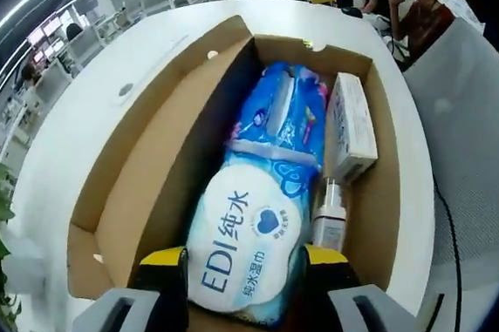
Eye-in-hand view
If a detector's box for the small bottle at (330, 220) landed squarely on the wet wipes pack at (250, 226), is the box displaced to the right or left of where it belongs?
left
A gripper sweeps horizontally across the image from the left edge to the right edge. Which does it pass first, the wet wipes pack or the small bottle at (330, 220)?
the wet wipes pack
